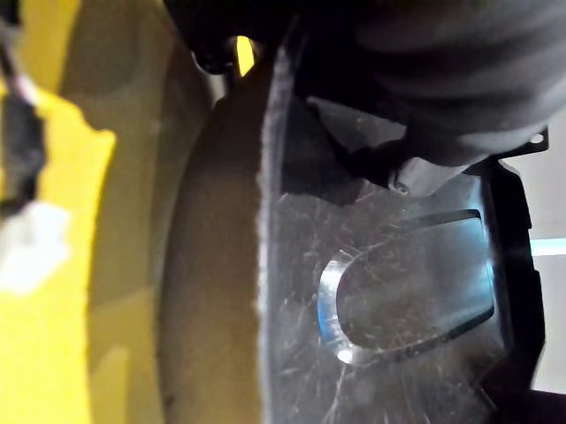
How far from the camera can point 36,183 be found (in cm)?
5.2

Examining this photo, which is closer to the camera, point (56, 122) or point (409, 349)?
point (56, 122)

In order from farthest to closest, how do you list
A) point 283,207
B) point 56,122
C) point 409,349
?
point 409,349 → point 283,207 → point 56,122

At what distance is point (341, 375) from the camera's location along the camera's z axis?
12.3 centimetres

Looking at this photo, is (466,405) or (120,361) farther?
(466,405)

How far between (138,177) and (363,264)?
0.091 m

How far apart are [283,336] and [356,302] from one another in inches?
1.57

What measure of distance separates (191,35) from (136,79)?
16mm

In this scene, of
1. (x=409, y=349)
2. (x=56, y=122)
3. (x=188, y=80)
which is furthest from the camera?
(x=409, y=349)

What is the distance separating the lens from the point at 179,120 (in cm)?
7.2

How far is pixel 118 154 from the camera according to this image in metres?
0.061

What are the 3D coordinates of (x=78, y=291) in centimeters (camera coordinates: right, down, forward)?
(-4.0, 1.2, 5.3)

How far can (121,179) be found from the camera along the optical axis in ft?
0.201

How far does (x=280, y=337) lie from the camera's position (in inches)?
3.39

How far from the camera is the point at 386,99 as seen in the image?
98 mm

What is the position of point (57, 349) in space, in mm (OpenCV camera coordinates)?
(-42, 22, 49)

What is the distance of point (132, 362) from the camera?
0.187 ft

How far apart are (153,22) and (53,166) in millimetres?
44

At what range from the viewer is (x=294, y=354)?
90 mm

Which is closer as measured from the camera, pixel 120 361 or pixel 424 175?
pixel 120 361

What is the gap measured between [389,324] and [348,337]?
1.41 inches

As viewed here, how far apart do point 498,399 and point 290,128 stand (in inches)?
8.65

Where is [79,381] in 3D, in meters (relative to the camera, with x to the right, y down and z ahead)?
(-0.039, 0.028, 0.051)
